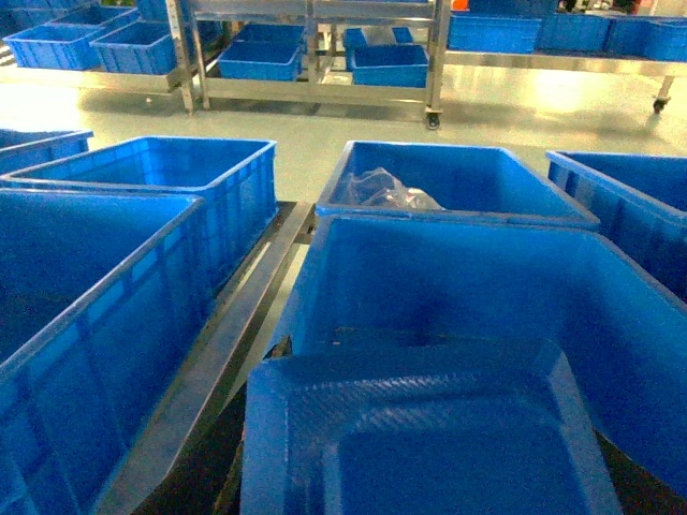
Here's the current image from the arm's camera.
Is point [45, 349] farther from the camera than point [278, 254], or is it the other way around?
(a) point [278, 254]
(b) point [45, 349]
a
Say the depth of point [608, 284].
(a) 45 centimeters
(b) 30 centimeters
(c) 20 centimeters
a
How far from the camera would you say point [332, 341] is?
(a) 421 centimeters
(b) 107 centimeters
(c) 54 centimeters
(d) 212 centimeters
c
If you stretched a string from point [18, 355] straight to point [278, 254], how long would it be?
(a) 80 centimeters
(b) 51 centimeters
b
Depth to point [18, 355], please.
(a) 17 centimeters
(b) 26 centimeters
b
